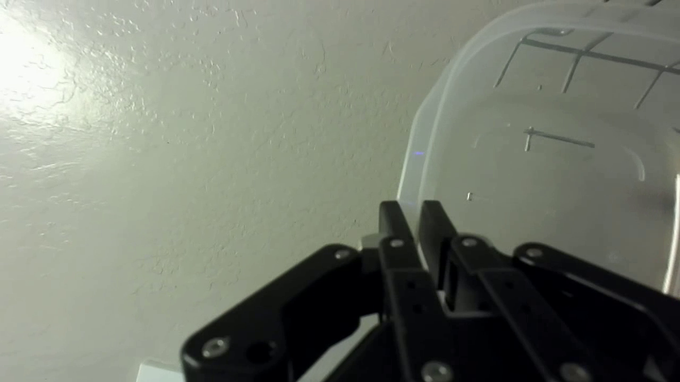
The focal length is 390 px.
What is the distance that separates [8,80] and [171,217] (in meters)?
0.289

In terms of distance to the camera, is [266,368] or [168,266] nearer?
[266,368]

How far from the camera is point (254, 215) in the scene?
19.65 inches

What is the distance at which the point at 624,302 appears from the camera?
10.0 centimetres

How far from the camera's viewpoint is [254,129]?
506 mm

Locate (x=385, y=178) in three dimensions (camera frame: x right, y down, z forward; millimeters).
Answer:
(54, -18, 499)

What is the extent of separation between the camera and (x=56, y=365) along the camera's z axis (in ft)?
1.617

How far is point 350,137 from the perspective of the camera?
0.503m

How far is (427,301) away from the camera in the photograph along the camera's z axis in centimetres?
9.3

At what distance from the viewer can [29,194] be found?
1.672 feet

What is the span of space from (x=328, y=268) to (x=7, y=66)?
633mm

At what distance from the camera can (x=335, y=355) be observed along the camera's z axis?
492mm

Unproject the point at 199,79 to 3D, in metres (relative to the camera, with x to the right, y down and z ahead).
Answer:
(-0.188, -0.148, 0.511)

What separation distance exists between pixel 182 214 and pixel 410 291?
18.20 inches

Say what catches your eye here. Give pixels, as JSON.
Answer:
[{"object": "container", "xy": [536, 175]}]

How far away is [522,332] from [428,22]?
0.501m

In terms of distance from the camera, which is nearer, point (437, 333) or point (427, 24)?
point (437, 333)

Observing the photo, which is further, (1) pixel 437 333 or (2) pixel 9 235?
(2) pixel 9 235
